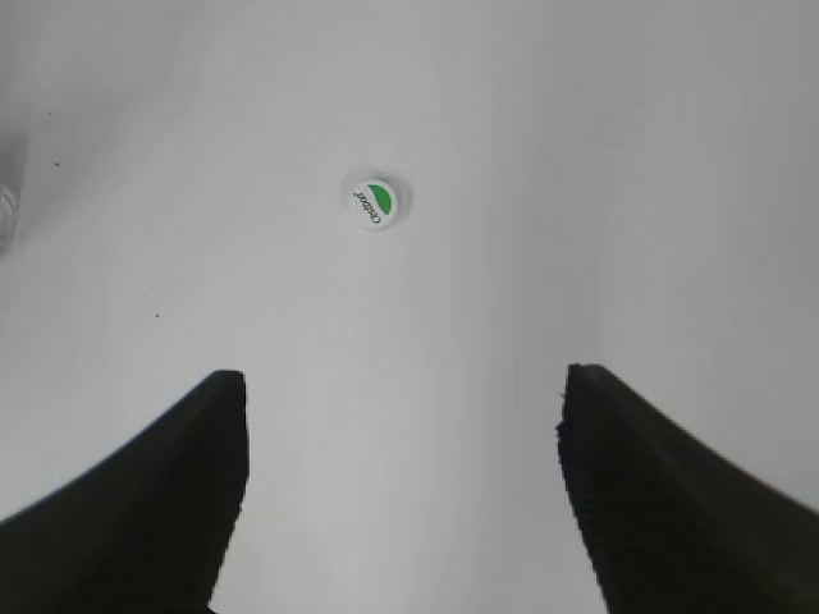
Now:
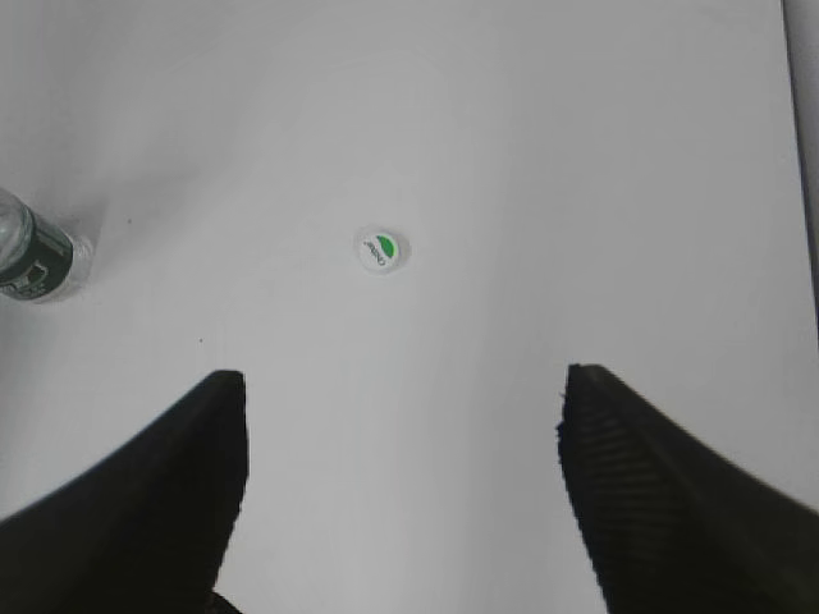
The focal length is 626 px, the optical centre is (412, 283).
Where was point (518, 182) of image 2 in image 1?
[554, 107]
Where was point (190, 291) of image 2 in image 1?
[139, 254]
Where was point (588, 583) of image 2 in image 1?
hidden
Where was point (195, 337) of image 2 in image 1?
[150, 312]
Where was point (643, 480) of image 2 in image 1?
on the gripper
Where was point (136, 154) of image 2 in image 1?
[57, 72]
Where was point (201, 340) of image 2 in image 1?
[158, 316]
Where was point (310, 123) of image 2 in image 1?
[278, 25]
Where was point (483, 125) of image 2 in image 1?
[509, 26]
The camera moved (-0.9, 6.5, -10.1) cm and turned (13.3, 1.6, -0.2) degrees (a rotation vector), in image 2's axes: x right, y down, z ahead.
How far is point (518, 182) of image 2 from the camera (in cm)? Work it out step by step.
Match in image 1: (554, 107)
Lens distortion: small
Without the rotation = (554, 107) rotated by (-13.3, -1.6, 0.2) degrees = (531, 258)
Shift in y = 258 - 182 = 76 px
Pixels from centre = 258 - 283 = -25 px
Depth = (focal length * move down - pixels from centre * move ahead) / shift = (626 * 6.5 - (-25) * (-10.1)) / 76 = (4069 - 252.5) / 76 = 3816.5 / 76 = 50.2 cm
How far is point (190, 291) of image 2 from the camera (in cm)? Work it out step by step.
Match in image 1: (139, 254)
Lens distortion: small
Without the rotation = (139, 254) rotated by (-13.3, -1.6, 0.2) degrees = (113, 400)
Shift in y = 400 - 291 = 109 px
Pixels from centre = 400 - 283 = 117 px
Depth = (focal length * move down - pixels from centre * move ahead) / shift = (626 * 6.5 - 117 * (-10.1)) / 109 = (4069 - (-1181.7)) / 109 = 5250.7 / 109 = 48.2 cm
